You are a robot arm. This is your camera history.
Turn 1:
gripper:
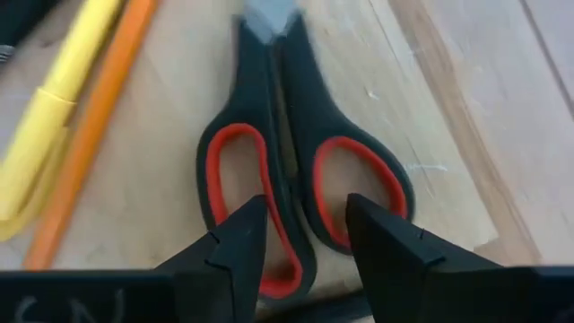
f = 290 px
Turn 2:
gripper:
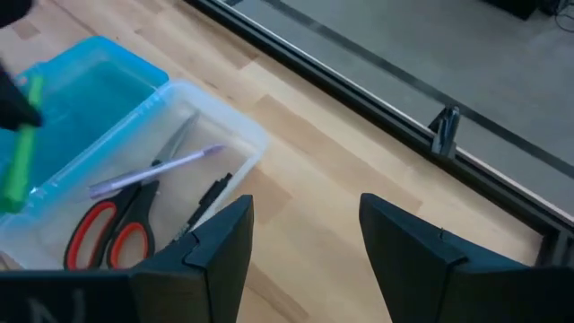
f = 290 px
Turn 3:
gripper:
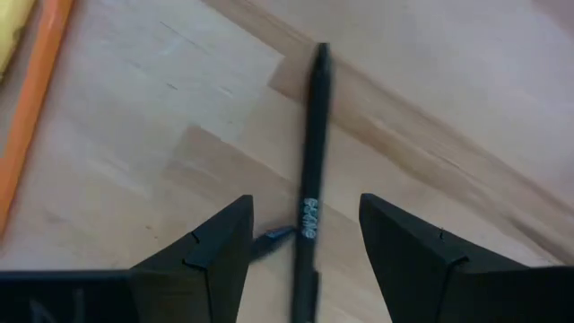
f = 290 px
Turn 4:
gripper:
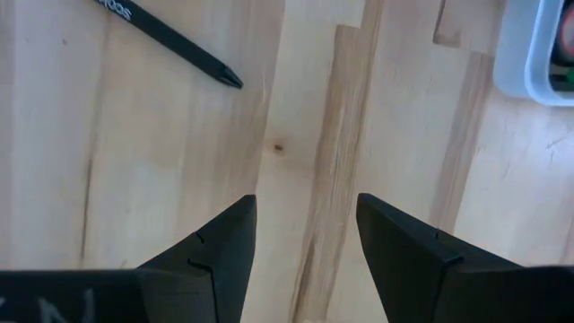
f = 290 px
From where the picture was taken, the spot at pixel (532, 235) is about 19.6 cm away.
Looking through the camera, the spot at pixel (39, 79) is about 15.2 cm away.
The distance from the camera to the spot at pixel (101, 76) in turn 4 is 15.4 cm.
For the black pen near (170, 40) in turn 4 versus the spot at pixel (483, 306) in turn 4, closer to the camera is the spot at pixel (483, 306) in turn 4.
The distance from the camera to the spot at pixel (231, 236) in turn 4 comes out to 7.1 cm.
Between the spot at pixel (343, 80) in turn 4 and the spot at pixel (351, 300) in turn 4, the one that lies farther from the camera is the spot at pixel (351, 300) in turn 4.
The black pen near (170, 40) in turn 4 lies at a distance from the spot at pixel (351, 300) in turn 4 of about 19.2 cm.
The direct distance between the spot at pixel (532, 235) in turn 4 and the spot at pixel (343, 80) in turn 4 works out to 16.9 cm.
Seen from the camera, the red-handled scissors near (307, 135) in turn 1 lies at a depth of 10.6 cm.
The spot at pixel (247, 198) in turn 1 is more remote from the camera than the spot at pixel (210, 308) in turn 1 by 7.0 cm.
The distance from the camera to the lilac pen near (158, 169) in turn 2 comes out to 28.9 cm.
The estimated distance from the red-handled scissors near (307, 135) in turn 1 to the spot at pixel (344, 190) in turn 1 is 2.7 cm.
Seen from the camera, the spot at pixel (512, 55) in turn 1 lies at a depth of 10.8 cm.
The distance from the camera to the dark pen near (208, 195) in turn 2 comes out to 28.7 cm.
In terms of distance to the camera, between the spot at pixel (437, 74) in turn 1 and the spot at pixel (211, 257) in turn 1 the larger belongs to the spot at pixel (437, 74) in turn 1.
